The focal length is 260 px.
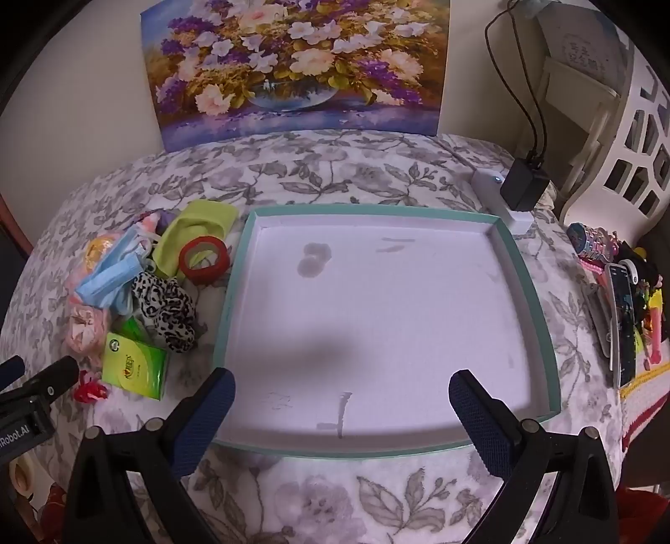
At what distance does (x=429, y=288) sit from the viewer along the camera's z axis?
244 millimetres

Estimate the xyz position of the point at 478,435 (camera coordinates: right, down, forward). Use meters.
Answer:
(0.048, 0.049, 0.070)

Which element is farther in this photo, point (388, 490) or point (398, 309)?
point (398, 309)

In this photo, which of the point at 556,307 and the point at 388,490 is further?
the point at 556,307

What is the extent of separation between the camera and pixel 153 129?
16.14 inches

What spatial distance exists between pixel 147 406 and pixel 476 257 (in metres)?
0.384

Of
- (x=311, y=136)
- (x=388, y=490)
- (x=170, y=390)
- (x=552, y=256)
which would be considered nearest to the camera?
(x=388, y=490)

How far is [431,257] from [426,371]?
12.4 centimetres

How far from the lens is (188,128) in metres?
0.394

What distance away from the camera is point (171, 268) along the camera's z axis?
0.755 ft

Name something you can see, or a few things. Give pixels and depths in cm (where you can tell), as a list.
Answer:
- flower painting (293, 67)
- black adapter (524, 184): 23.8 cm

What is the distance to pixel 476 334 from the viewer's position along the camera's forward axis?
0.716 ft

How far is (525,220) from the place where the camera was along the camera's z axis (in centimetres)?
27.2

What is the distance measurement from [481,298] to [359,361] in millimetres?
143

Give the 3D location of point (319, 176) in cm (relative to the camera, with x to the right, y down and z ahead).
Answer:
(-2.9, -16.8, 33.8)

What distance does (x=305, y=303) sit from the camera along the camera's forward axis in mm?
236

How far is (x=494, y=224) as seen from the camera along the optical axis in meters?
0.270

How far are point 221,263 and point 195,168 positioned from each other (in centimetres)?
27.4
